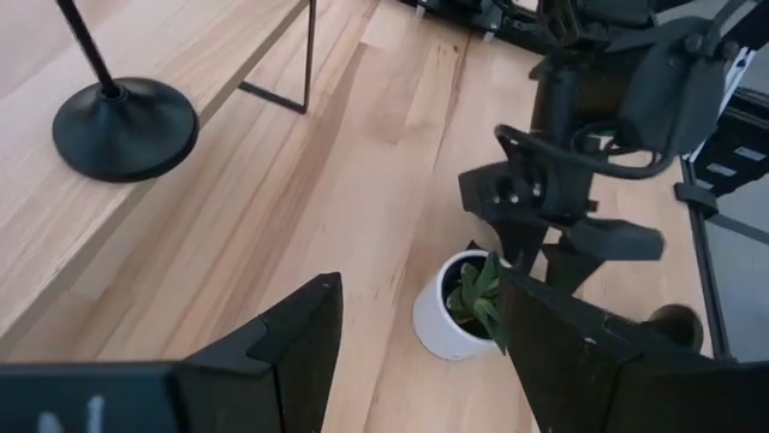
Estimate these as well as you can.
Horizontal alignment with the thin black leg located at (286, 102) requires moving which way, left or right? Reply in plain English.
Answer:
The thin black leg located at (286, 102) is positioned to the gripper's left.
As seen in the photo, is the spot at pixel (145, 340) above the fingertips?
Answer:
No.
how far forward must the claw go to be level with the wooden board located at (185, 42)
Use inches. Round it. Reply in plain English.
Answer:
In the pointing direction, the distance still to close between the jaws and the wooden board located at (185, 42) is 7 in.
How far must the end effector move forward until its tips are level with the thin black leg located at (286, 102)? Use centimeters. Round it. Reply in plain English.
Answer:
The fingertips would draw level with the thin black leg located at (286, 102) after a forward move of 36 cm.
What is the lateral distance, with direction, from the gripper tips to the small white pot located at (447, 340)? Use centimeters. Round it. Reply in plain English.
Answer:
The side-to-side move that centers the gripper on the small white pot located at (447, 340) is 4 cm to the right.
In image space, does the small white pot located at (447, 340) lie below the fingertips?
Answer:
Yes.
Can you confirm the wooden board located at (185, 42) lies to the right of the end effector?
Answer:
no
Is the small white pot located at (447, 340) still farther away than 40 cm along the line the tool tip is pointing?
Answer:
no
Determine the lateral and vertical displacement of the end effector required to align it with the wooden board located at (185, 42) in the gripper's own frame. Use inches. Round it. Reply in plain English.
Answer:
To center the wooden board located at (185, 42) on the tool axis, the gripper moves 6 in to the left and 3 in up.
